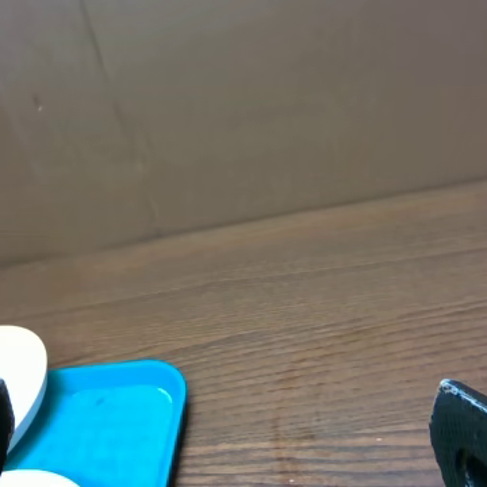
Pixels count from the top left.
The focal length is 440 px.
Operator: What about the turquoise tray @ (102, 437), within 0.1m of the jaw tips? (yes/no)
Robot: No
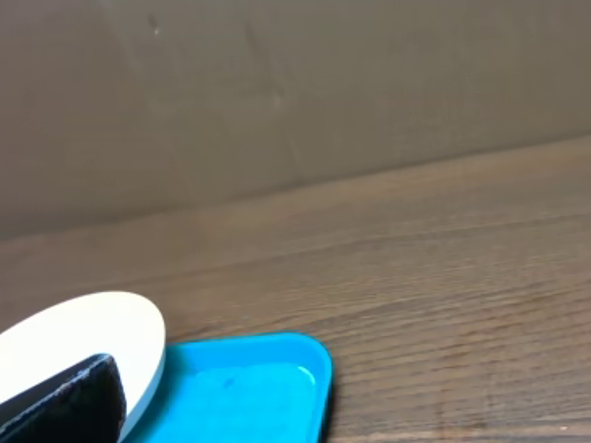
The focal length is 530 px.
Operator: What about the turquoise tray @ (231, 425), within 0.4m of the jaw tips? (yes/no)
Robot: Yes
